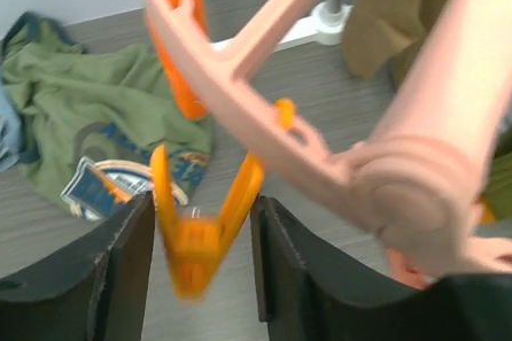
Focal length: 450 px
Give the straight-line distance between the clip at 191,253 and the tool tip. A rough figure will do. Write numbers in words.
fifteen millimetres
